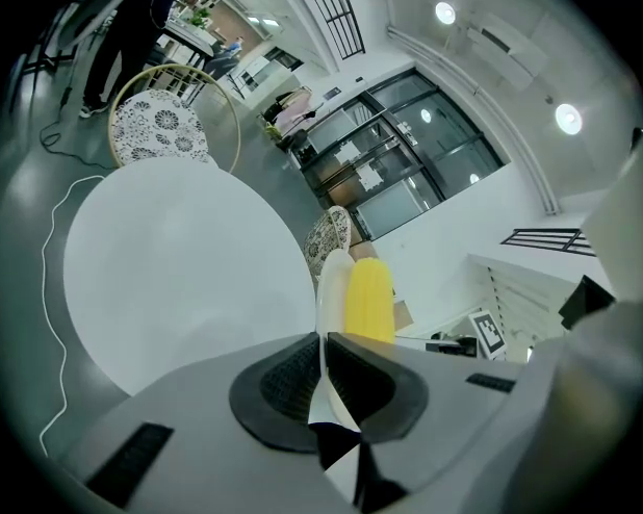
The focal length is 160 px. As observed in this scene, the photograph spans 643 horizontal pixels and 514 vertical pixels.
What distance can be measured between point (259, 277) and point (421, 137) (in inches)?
177.29

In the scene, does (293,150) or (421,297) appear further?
(293,150)

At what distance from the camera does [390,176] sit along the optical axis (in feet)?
10.479

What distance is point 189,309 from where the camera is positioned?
165 mm

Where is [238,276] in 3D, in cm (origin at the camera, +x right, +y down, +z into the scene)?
(-14.9, 3.5, 26.3)

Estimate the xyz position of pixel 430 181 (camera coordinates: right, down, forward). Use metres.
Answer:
(2.427, -1.686, 2.910)

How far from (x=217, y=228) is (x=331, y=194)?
12.265 feet

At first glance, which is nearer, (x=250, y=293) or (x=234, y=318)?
(x=234, y=318)

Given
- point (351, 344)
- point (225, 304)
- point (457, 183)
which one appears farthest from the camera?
point (457, 183)

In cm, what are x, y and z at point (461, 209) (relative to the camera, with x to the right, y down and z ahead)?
(277.4, -93.9, 244.7)

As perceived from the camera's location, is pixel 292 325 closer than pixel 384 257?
Yes

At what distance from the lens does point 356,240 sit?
2961mm

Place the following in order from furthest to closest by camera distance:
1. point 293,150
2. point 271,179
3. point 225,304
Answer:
point 293,150
point 271,179
point 225,304

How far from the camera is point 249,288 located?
0.269 m

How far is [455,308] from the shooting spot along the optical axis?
8.928 feet

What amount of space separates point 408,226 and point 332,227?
2.775 metres

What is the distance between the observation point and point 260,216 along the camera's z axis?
396mm

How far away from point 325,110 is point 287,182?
2.459 meters

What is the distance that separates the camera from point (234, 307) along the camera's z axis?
22.7 cm

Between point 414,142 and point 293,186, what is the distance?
2995mm

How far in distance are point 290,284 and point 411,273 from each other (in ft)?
10.683

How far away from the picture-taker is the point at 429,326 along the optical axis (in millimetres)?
2961

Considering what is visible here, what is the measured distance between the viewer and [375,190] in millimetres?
3353
